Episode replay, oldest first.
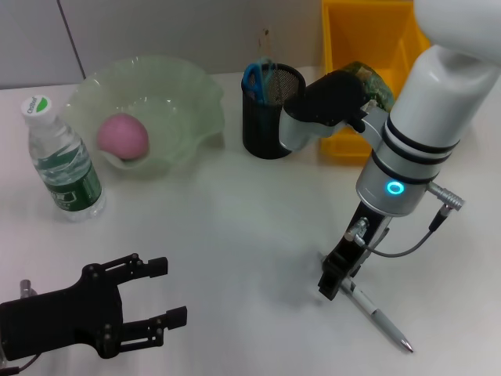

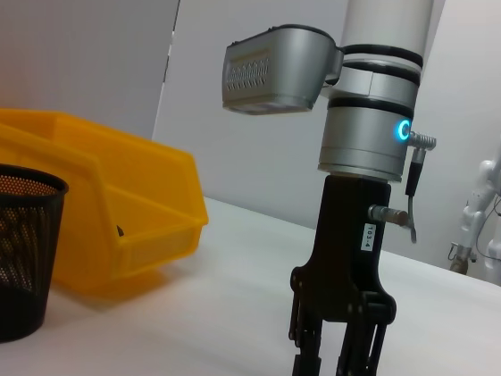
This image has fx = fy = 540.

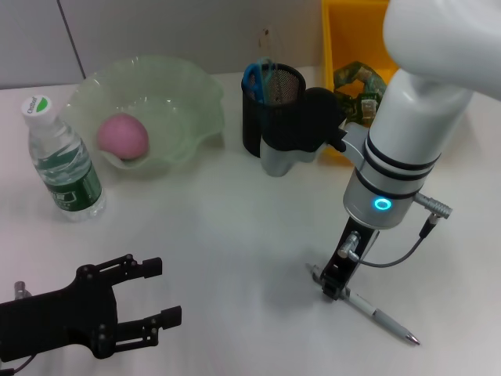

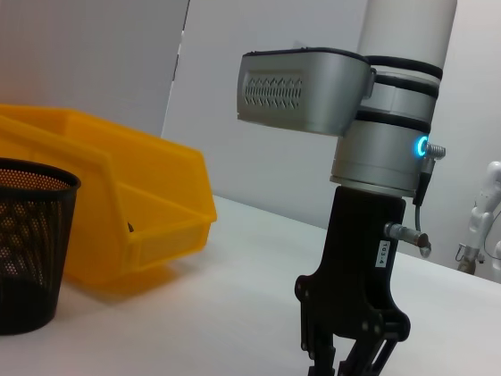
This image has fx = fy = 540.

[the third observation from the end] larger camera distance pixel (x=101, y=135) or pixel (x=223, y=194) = Pixel (x=223, y=194)
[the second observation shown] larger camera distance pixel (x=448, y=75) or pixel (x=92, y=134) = Pixel (x=448, y=75)
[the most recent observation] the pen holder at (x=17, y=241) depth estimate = 363 mm
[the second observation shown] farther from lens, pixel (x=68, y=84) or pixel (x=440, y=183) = Pixel (x=440, y=183)
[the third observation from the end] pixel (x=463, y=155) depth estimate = 2355 mm
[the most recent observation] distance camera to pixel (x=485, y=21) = 2264 mm
